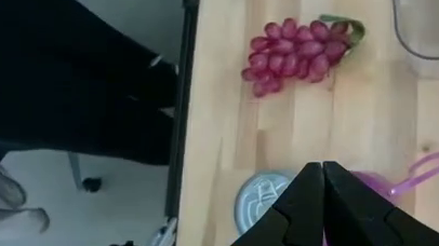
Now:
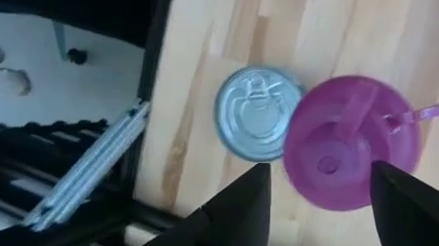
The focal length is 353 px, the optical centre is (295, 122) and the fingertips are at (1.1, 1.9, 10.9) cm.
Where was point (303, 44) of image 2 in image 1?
[297, 147]
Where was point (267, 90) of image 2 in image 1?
[275, 190]
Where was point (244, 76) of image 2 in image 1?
[254, 182]
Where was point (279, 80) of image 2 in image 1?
[283, 180]
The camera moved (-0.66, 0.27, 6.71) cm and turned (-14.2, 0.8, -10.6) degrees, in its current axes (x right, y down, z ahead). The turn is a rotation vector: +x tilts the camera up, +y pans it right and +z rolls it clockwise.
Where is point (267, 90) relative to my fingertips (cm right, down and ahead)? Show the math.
Same point in image 1: (275, 190)
Lens distortion: small
Without the rotation = (275, 190) rotated by (14.2, -0.8, 10.6) degrees = (266, 97)
Shift in y = 97 - 90 = 7 px, too small to triangulate
Depth ≈ 30.5 cm
Right of the camera = (x - centre x) · depth / focal length = (267 - 295) · 30.5 / 353 = -2.4 cm
Down from the camera = (y - centre y) · depth / focal length = (90 - 122) · 30.5 / 353 = -2.8 cm
From the fingertips = (right, down, depth) - fingertips = (-2.4, -2.8, 30.5) - (1.1, 1.9, 10.9) = (-3.5, -4.7, 19.6) cm
Would the fingertips close on that exact spot? no
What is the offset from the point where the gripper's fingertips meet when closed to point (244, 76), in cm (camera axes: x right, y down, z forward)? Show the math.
Same point in image 1: (254, 182)
Lens distortion: small
Without the rotation = (254, 182) rotated by (14.2, -0.8, 10.6) degrees = (247, 85)
Shift in y = 85 - 76 = 9 px, too small to triangulate
Depth ≈ 31.0 cm
Right of the camera = (x - centre x) · depth / focal length = (244 - 295) · 31.0 / 353 = -4.5 cm
Down from the camera = (y - centre y) · depth / focal length = (76 - 122) · 31.0 / 353 = -4.0 cm
From the fingertips = (right, down, depth) - fingertips = (-4.5, -4.0, 31.0) - (1.1, 1.9, 10.9) = (-5.6, -5.9, 20.1) cm
Would the fingertips close on that exact spot? no
